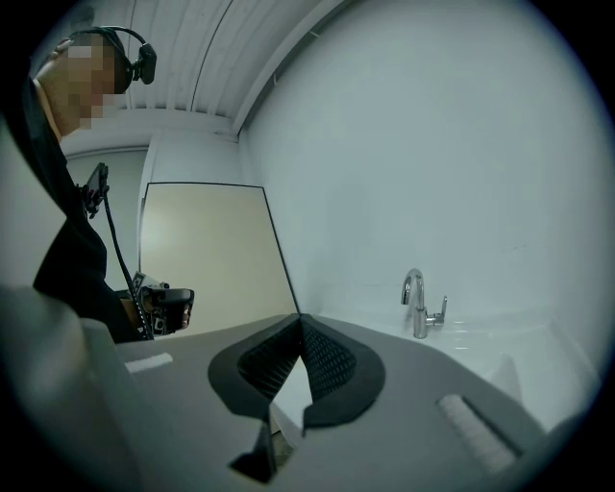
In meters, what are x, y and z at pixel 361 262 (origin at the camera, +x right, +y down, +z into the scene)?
(0.259, 0.085, 0.623)

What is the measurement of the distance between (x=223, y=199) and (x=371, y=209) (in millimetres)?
989

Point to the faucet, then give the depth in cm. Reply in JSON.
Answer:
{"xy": [419, 306], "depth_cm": 39.4}

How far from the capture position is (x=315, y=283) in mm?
859

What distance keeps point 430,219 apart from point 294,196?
760mm

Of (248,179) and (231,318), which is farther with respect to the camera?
(248,179)

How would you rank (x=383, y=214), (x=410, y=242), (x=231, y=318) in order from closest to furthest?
(x=410, y=242)
(x=383, y=214)
(x=231, y=318)

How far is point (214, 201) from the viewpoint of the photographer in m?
0.933

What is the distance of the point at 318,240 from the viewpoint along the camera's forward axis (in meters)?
0.812

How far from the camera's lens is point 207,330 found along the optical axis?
0.638m

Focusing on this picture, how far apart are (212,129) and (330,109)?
5.111ft

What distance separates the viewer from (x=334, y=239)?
2.383 ft

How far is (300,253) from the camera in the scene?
3.103 ft

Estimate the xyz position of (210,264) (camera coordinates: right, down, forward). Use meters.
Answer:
(-0.559, 0.126, 0.784)

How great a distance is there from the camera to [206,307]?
68.2 cm

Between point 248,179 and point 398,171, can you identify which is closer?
point 398,171

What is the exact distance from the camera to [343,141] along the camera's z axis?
61.7 cm

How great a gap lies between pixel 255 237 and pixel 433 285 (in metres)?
1.037
